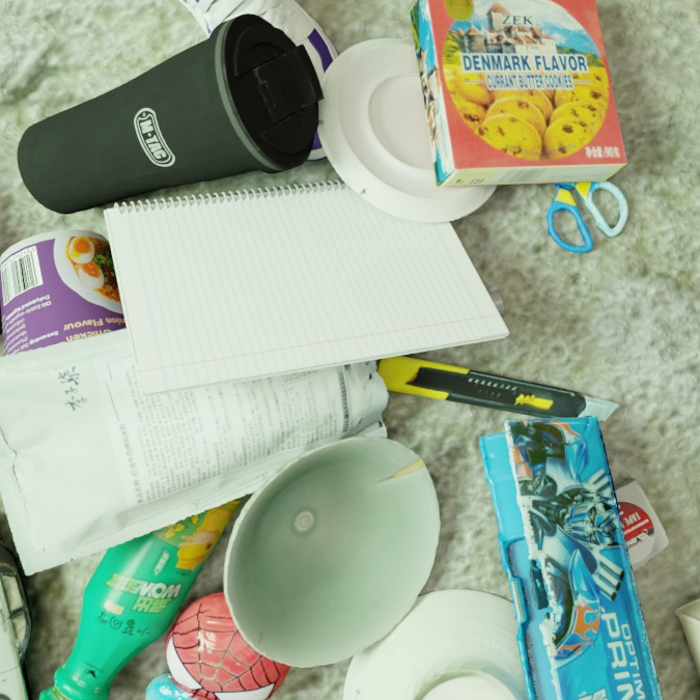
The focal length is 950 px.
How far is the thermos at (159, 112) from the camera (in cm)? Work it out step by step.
Edge pixels: (41, 205), (311, 60)
True size across the line of sight ≈ 22.1 cm
Size in pixels = √((311 − 41)² + (205 − 60)²) = 306 px
Depth = focal length × true size / size in pixels = 950 × 22.1 / 306 = 68.6 cm
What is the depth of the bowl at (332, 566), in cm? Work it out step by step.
Edge pixels: (332, 442), (330, 664)
True size across the line of sight ≈ 16.3 cm
Size in pixels = √((332 − 330)² + (664 − 442)²) = 222 px
Depth = focal length × true size / size in pixels = 950 × 16.3 / 222 = 69.8 cm
